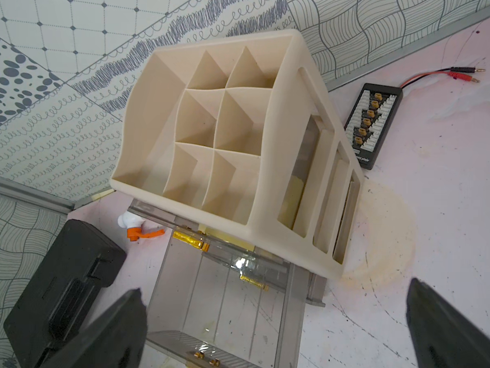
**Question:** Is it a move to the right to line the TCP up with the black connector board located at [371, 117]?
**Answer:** Yes

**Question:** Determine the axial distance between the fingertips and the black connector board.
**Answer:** Approx. 37.9 cm

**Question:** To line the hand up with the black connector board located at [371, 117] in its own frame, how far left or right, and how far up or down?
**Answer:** Right by 16.4 cm / down by 8.1 cm

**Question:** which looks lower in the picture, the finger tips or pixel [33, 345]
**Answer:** Pixel [33, 345]

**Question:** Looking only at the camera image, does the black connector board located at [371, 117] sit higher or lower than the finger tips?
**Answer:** Higher

